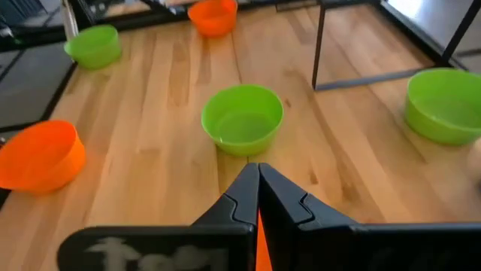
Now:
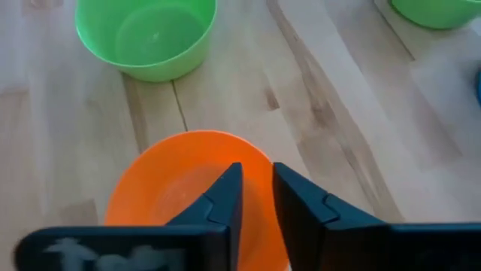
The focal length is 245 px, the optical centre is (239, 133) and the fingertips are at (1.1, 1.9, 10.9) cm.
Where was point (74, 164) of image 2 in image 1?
[178, 199]
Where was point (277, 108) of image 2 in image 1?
[317, 183]
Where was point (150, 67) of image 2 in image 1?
[234, 145]
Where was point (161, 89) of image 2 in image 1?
[239, 161]
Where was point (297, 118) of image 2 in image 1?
[330, 192]
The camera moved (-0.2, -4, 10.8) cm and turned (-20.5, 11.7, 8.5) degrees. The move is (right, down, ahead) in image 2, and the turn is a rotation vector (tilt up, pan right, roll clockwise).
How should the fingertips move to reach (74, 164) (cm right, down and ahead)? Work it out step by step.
Same point in image 1: (178, 199)
Lens distortion: small
With the camera's turn undone = (178, 199) rotated by (20.5, -11.7, -8.5) degrees = (129, 124)
Disparity in x = 129 - 74 = 55 px
Pixels from centre = 129 - 239 = -110 px
Depth = (focal length · move right - pixels from centre · move ahead) / disparity = (245 · (-0.2) - (-110) · 10.8) / 55 = (-49 - (-1188)) / 55 = 1139 / 55 = 20.7 cm
Right of the camera ≈ -14.1 cm
Down from the camera ≈ 2.6 cm
Offset = (right, down, depth) - fingertips = (-14.1, 2.6, 20.7) - (1.1, 1.9, 10.9) = (-15.2, 0.7, 9.8) cm
Between the fingers? no
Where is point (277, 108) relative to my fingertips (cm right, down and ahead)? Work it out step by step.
Same point in image 1: (317, 183)
Lens distortion: small
With the camera's turn undone = (317, 183) rotated by (20.5, -11.7, -8.5) degrees = (264, 86)
Disparity in y = 86 - 108 = -22 px
Pixels from centre = 86 - 133 = -47 px
Depth = (focal length · move down - pixels from centre · move ahead) / disparity = (245 · (-4) - (-47) · 10.8) / (-22) = (-980 - (-507.6)) / (-22) = -472.4 / (-22) = 21.5 cm
Right of the camera = (x - centre x) · depth / focal length = (277 - 239) · 21.5 / 245 = 3.3 cm
Down from the camera = (y - centre y) · depth / focal length = (108 - 133) · 21.5 / 245 = -2.2 cm
Offset = (right, down, depth) - fingertips = (3.3, -2.2, 21.5) - (1.1, 1.9, 10.9) = (2.2, -4.1, 10.6) cm
Between the fingers? no
